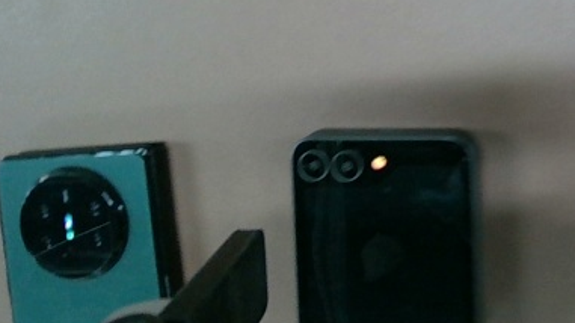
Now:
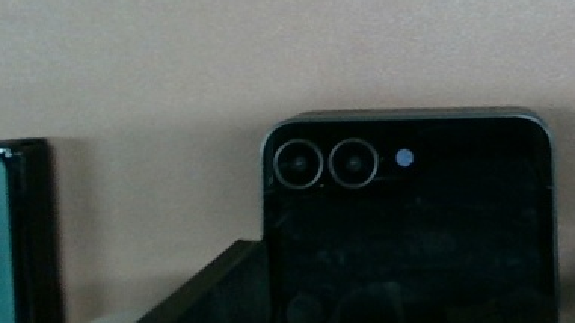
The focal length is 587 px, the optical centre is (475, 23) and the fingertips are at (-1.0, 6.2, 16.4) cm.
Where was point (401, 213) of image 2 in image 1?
[379, 196]
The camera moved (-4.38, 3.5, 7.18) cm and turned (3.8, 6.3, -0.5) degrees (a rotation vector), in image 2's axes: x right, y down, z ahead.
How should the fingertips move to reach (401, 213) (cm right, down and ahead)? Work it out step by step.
In image 1: (379, 196)
Lens distortion: small
Without the rotation = (379, 196) rotated by (-3.8, -6.3, 0.5) degrees = (306, 243)
Disparity in x = 306 - 401 = -95 px
Pixels from centre = 306 - 475 = -169 px
Depth = (focal length · move right - pixels from centre · move ahead) / disparity = (587 · (-4.38) - (-169) · 7.18) / (-95) = (-2571.06 - (-1213.42)) / (-95) = -1357.64 / (-95) = 14.3 cm
Right of the camera = (x - centre x) · depth / focal length = (401 - 475) · 14.3 / 587 = -1.8 cm
Down from the camera = (y - centre y) · depth / focal length = (213 - 23) · 14.3 / 587 = 4.6 cm
Offset = (right, down, depth) - fingertips = (-1.8, 4.6, 14.3) - (-1.0, 6.2, 16.4) = (-0.8, -1.6, -2.1) cm
Between the fingers? maybe
